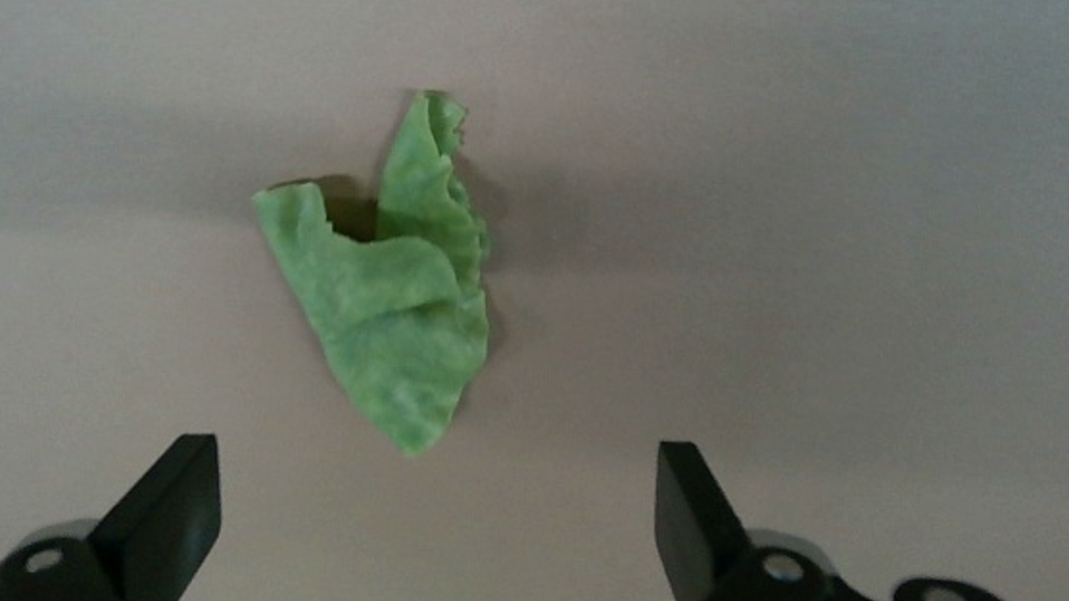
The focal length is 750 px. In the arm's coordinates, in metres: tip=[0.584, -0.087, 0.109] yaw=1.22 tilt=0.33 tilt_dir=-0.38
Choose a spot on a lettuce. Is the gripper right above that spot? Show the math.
Lettuce: at (388, 285)
Going straight down, the gripper lands at: (454, 288)
Gap right in the image ≈ -0.021 m
Gap up in the image ≈ 0.002 m
Image right, in the arm's axes = (cos(yaw), sin(yaw)) = (cos(1.22), sin(1.22)) = (0.344, 0.939)
Image up, in the arm's axes = (-sin(yaw), cos(yaw)) = (-0.939, 0.344)
Move = gap right × image right + gap up × image up = -0.021 × (0.344, 0.939) + 0.002 × (-0.939, 0.344) = (-0.009, -0.019) m
Target = tip + move = (0.584, -0.087) + (-0.009, -0.019) = (0.575, -0.106) m
Distance to move = √((-0.009)² + (-0.019)²) = 0.021 m
Lined up (within 0.02 m)? 0.021 ≥ 0.02, so no
